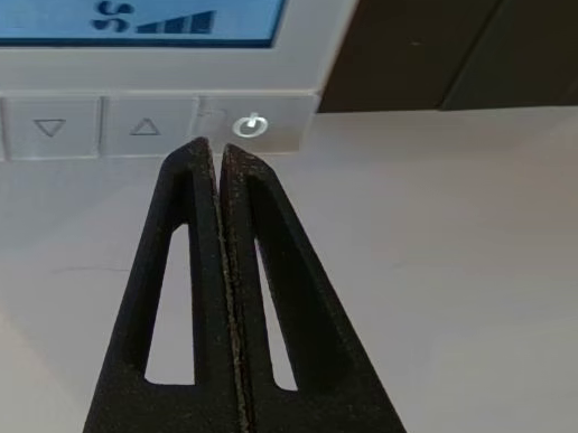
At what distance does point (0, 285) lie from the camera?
6.94 inches

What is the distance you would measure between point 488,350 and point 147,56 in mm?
200

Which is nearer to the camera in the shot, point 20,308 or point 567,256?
point 20,308

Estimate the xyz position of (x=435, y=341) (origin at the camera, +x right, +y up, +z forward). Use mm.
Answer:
(46, -41, 256)

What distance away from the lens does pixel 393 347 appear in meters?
0.25

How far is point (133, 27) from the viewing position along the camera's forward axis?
4.15 inches

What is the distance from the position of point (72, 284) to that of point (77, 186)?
39mm

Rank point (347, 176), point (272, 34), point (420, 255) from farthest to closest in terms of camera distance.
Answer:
point (420, 255) > point (347, 176) > point (272, 34)

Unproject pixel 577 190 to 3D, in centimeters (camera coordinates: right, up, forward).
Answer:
(7.2, 0.7, 20.4)

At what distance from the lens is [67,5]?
0.326 ft

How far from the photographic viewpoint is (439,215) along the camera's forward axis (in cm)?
19.7

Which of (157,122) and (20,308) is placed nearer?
(157,122)

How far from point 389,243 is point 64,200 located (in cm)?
8.9

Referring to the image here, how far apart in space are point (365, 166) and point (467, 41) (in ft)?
0.15

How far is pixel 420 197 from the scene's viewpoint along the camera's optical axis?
0.19m

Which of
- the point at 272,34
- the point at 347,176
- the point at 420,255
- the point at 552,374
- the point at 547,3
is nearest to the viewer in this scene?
the point at 272,34

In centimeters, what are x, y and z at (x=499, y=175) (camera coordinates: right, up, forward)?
(5.0, 1.0, 18.9)

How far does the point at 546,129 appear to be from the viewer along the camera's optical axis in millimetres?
179

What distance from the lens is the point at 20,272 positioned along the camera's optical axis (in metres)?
0.17

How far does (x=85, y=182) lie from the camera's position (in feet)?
0.51

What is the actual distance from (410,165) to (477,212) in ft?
0.11

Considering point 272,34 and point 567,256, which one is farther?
point 567,256
